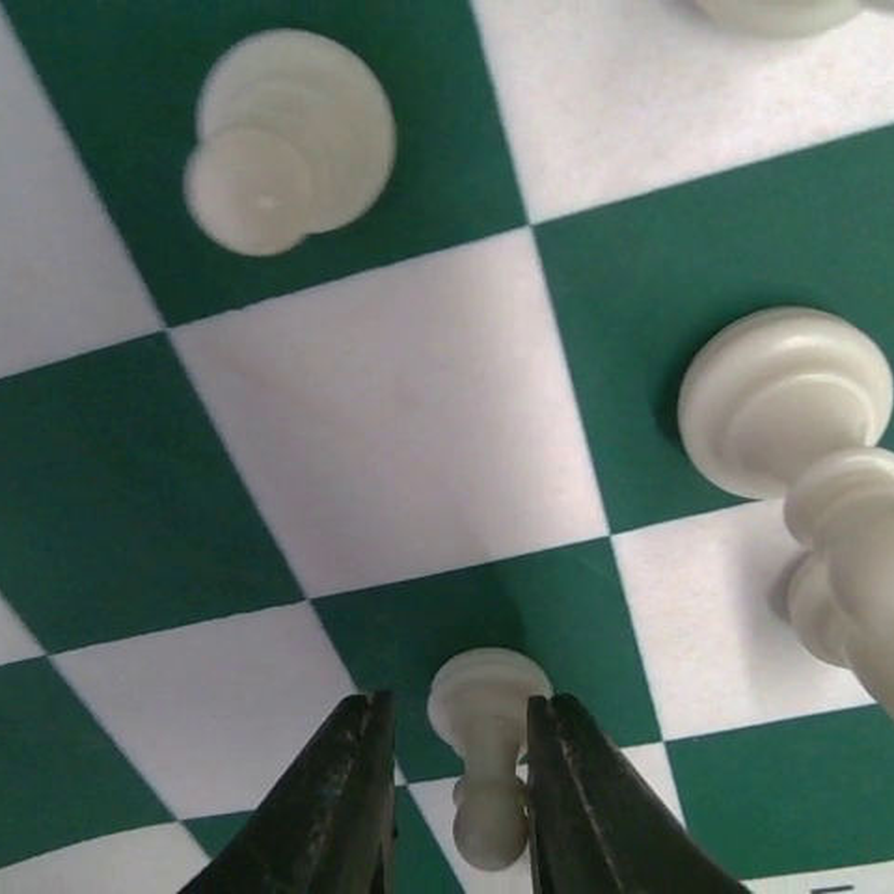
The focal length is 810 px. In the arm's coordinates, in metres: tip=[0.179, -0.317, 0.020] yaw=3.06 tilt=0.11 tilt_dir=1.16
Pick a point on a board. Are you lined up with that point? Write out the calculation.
Board: at (112, 488)
Going straight down, the gripper lands at: (458, 736)
Offset right in the image ~ -0.038 m
Offset up in the image ~ 0.028 m
Image right, in the arm's axes = (cos(yaw), sin(yaw)) = (cos(3.06), sin(3.06)) = (-0.997, 0.082)
Image up, in the arm's axes = (-sin(yaw), cos(yaw)) = (-0.082, -0.997)
Move = offset right * image right + offset up * image up = -0.038 * (-0.997, 0.082) + 0.028 * (-0.082, -0.997) = (0.036, -0.031) m
Target = tip + move = (0.179, -0.317) + (0.036, -0.031) = (0.215, -0.348) m
Distance to move = sqrt(0.036**2 + (-0.031)**2) = 0.048 m
Lined up (within 0.02 m)? 0.048 >= 0.02, so no
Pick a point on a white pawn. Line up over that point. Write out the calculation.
White pawn: at (293, 157)
Going straight down, the gripper lands at: (458, 736)
Offset right in the image ~ -0.009 m
Offset up in the image ~ 0.068 m
Image right, in the arm's axes = (cos(yaw), sin(yaw)) = (cos(3.06), sin(3.06)) = (-0.997, 0.082)
Image up, in the arm's axes = (-sin(yaw), cos(yaw)) = (-0.082, -0.997)
Move = offset right * image right + offset up * image up = -0.009 * (-0.997, 0.082) + 0.068 * (-0.082, -0.997) = (0.003, -0.069) m
Target = tip + move = (0.179, -0.317) + (0.003, -0.069) = (0.182, -0.386) m
Distance to move = sqrt(0.003**2 + (-0.069)**2) = 0.069 m
Lined up before moving (within 0.02 m)? 0.069 >= 0.02, so no
